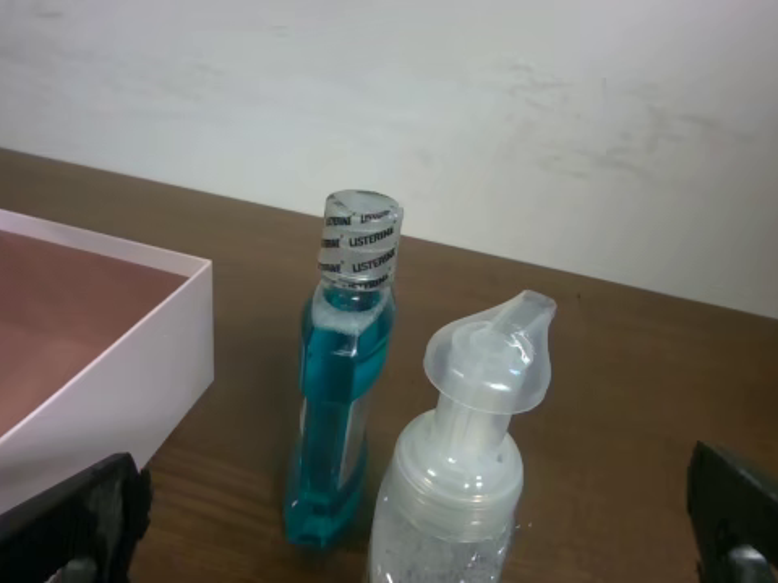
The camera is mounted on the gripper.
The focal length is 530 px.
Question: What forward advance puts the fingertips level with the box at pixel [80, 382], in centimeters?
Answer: Roughly 10.9 cm.

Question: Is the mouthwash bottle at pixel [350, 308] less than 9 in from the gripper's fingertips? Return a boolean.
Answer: true

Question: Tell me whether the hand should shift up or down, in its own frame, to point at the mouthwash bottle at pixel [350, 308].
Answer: You'd move down.

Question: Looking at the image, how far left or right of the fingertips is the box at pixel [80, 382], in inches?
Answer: Close to 5.2 in to the left.

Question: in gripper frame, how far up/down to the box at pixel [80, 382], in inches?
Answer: Go 2.2 in down.

